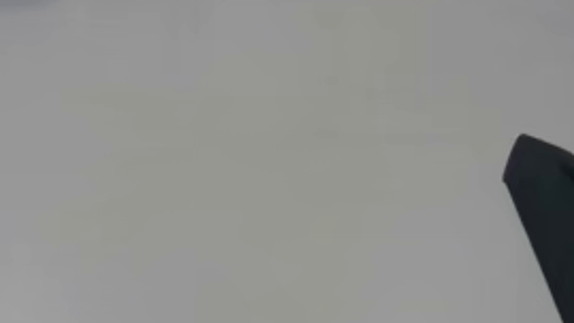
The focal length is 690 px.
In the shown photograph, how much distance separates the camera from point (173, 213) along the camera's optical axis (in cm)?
30.8

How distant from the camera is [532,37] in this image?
17.56 inches

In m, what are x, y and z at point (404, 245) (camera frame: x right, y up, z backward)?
(0.049, -0.036, -0.304)

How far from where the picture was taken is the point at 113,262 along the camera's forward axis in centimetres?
28.3

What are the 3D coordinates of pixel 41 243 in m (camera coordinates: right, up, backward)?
(-0.107, -0.036, -0.287)

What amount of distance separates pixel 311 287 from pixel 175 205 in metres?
0.074

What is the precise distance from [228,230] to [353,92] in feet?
0.418

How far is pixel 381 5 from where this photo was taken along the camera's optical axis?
46.9 cm

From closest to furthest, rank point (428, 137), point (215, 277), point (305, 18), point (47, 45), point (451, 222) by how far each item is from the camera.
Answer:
point (215, 277) → point (451, 222) → point (428, 137) → point (47, 45) → point (305, 18)

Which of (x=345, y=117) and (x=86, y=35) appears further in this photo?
(x=86, y=35)

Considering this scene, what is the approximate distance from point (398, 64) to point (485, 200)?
0.115m

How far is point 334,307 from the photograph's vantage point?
27.6cm

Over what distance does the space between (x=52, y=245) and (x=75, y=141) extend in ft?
0.237

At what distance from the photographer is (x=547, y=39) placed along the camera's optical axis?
44.5 cm

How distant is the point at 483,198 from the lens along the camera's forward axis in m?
0.331

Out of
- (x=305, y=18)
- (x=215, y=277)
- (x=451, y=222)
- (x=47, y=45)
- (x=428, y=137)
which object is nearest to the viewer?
(x=215, y=277)

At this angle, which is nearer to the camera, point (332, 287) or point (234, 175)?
point (332, 287)

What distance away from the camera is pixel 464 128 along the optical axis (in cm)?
37.1

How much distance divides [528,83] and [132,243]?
0.795ft

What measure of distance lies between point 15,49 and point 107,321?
216 millimetres

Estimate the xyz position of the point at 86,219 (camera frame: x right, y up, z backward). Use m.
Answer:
(-0.091, -0.026, -0.301)

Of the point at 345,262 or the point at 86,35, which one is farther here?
the point at 86,35

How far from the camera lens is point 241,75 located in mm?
395
